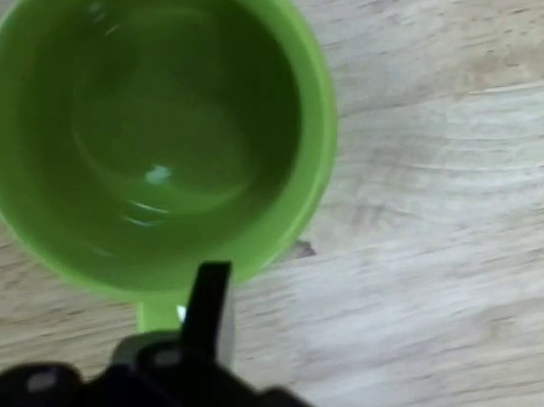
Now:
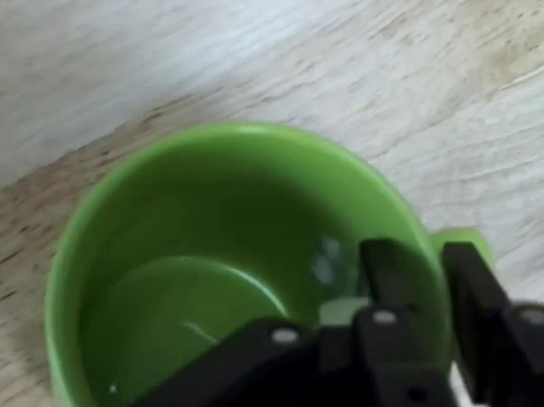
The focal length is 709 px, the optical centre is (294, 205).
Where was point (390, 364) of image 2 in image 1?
on the gripper
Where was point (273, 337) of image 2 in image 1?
on the gripper
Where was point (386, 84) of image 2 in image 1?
[363, 53]
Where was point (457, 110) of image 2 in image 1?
[424, 99]
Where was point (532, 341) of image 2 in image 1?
on the gripper
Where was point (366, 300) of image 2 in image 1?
on the gripper
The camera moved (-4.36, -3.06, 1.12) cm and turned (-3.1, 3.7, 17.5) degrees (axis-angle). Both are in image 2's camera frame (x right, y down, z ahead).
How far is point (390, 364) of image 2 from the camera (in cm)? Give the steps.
In image 1: it moves with the camera, so can't triangulate
Depth ≈ 10.8 cm
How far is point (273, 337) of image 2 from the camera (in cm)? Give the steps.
In image 1: it moves with the camera, so can't triangulate
Depth ≈ 11.9 cm
